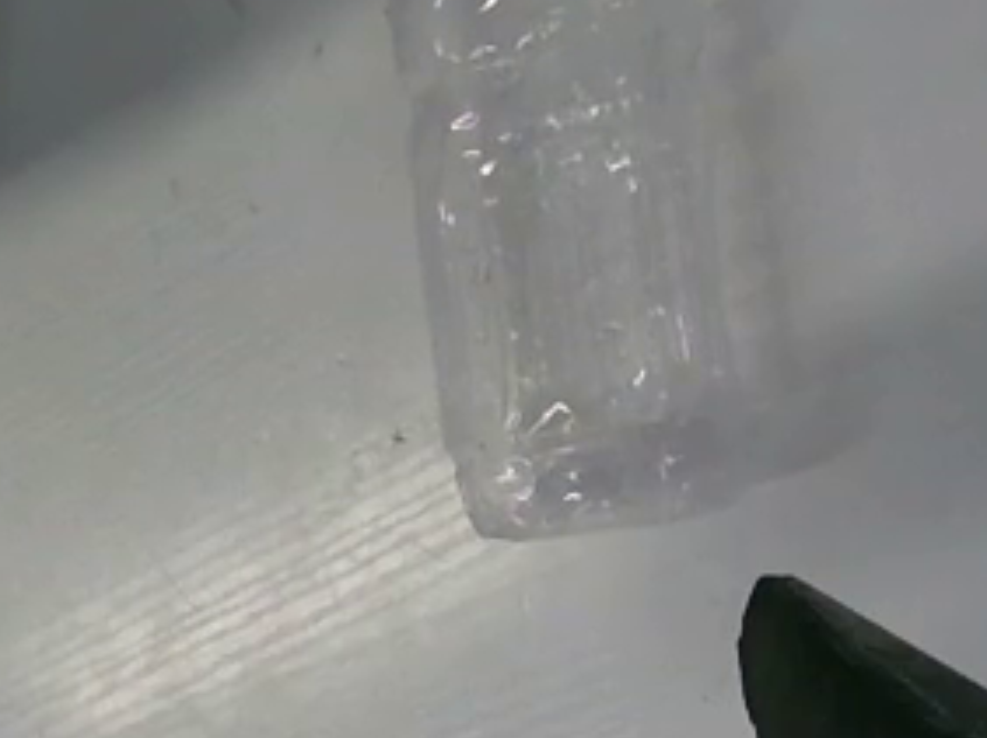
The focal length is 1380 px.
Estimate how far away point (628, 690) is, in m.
0.325
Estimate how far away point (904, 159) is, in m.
0.303
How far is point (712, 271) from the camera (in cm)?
31.6
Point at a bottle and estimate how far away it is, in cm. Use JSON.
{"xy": [579, 246], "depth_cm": 32.5}
